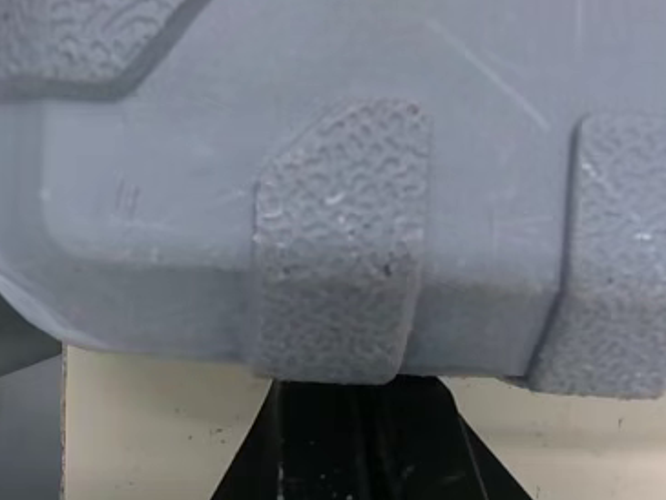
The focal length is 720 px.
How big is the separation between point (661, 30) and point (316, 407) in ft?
0.149

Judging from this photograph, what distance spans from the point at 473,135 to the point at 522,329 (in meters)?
0.017

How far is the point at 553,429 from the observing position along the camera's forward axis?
112 mm

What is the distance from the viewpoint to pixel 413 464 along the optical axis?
0.218ft

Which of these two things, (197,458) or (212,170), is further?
(197,458)

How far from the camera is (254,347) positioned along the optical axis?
0.061 m

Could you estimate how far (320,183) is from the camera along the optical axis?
0.186ft

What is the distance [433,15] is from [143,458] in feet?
0.255

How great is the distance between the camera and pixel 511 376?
0.066 metres

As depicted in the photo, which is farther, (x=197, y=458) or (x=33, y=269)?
(x=197, y=458)

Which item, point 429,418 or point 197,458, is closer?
point 429,418

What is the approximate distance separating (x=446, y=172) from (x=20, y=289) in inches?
1.47

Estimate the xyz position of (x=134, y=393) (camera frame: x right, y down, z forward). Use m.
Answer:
(-0.030, 0.022, 0.105)

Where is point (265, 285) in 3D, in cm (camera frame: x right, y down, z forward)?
(-0.5, 0.3, 5.7)

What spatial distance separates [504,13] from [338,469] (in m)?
0.041

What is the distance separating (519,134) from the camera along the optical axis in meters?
0.058

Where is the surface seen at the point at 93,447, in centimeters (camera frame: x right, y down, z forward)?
(-3.6, 3.0, 10.4)

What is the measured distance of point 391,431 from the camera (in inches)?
2.75

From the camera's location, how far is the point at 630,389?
6.5 cm

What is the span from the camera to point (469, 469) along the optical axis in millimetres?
67
